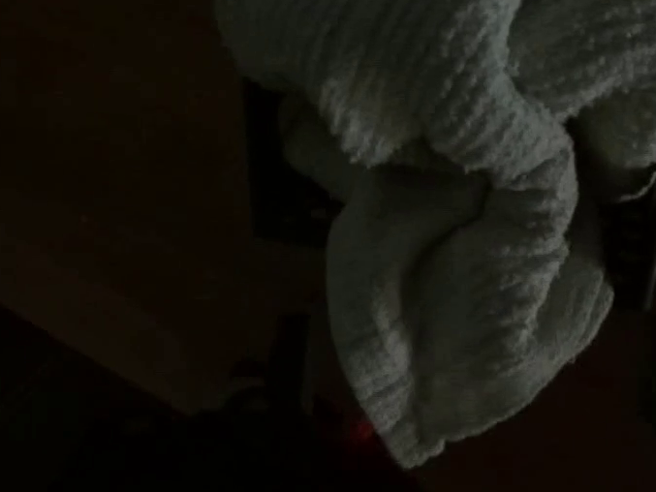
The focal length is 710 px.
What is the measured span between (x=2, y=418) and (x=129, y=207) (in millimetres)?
630

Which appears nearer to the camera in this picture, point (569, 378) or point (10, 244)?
point (569, 378)

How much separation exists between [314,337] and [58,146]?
0.672 feet

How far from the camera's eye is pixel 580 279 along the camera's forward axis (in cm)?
20.4

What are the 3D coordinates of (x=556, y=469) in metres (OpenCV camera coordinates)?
(0.130, 0.127, 0.400)

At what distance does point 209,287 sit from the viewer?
45.6cm

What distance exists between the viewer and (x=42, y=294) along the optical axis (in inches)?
20.95

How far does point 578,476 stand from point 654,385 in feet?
0.878

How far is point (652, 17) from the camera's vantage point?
154 millimetres

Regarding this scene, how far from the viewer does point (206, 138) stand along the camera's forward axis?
408mm

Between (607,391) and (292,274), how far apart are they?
0.185 metres

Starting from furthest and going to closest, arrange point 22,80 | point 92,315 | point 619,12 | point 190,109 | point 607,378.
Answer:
point 92,315 → point 22,80 → point 190,109 → point 607,378 → point 619,12

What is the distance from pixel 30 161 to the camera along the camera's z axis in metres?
0.477

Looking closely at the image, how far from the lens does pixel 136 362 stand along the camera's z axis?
0.519 meters

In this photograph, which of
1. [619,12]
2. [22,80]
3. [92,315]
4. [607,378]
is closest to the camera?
[619,12]

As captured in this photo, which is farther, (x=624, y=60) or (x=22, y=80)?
(x=22, y=80)

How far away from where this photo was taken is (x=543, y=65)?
15.9cm

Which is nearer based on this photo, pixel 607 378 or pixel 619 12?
pixel 619 12

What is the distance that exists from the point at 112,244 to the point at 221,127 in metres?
0.132

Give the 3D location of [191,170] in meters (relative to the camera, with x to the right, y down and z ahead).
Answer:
(-0.081, -0.044, 0.423)

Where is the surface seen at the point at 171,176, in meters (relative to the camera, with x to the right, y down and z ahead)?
(-0.094, -0.042, 0.430)

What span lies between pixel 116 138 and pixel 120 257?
85 millimetres

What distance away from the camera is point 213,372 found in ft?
1.602
